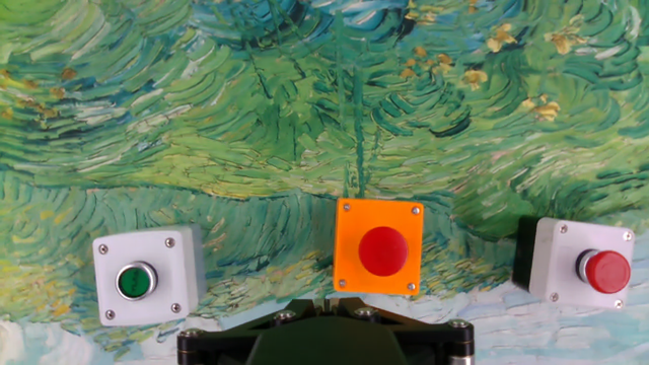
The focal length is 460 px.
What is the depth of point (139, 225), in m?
0.440
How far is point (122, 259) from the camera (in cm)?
36.6
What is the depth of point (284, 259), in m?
0.446
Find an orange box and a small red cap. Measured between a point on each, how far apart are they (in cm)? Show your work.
Orange box: pixel (368, 263), depth ≈ 36.4 cm
Small red cap: pixel (383, 244), depth ≈ 36.5 cm
Gap across the image ≈ 1.9 cm
Depth gap = 36.5 − 36.4 = 0.1 cm
Total distance = √(gap across the image² + depth gap²) = √(1.9² + 0.1²) = 1.9 cm
